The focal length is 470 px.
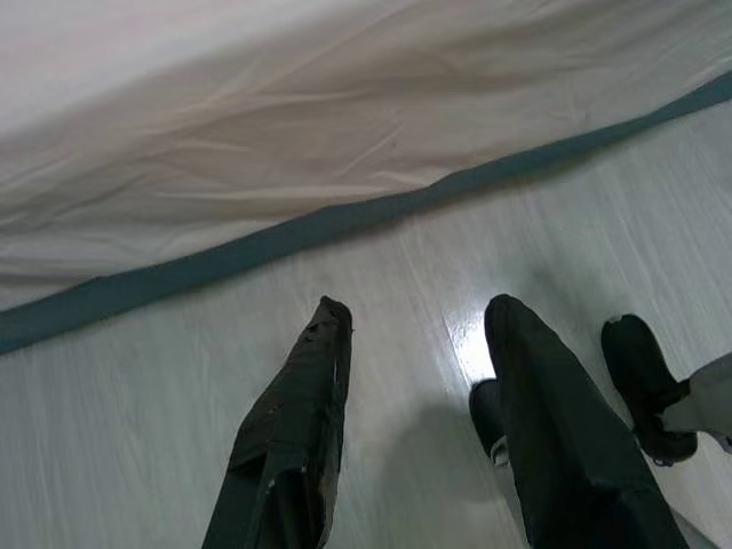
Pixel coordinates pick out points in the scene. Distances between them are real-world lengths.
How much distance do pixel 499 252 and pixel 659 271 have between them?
225 mm

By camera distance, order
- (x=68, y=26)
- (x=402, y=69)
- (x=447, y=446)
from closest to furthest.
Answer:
(x=68, y=26) < (x=402, y=69) < (x=447, y=446)

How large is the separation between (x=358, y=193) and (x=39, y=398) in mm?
590

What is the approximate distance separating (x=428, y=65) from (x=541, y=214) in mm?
399

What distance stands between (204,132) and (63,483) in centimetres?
61.4

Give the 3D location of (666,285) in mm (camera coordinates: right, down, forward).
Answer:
(418, 13, 654)

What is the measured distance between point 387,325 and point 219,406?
27.1 centimetres

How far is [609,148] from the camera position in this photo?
690mm

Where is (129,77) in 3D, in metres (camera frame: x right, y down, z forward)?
(-0.148, -0.123, 0.289)

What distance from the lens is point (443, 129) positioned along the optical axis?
0.41 meters

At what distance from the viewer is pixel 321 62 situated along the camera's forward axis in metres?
0.31

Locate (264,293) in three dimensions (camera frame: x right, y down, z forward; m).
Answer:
(-0.153, 0.026, 0.693)

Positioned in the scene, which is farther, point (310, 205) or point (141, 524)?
point (141, 524)

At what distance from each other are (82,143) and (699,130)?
2.574 feet

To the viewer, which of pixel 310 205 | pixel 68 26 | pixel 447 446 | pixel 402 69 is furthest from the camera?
pixel 447 446

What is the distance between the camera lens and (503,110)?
420 millimetres

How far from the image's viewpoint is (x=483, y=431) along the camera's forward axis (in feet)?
2.05

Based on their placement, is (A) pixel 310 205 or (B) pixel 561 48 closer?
(B) pixel 561 48

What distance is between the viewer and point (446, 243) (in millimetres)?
681

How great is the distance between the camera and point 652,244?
664 millimetres

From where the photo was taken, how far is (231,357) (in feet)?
2.25

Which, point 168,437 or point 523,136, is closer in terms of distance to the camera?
point 523,136

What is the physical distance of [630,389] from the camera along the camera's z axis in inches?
24.02
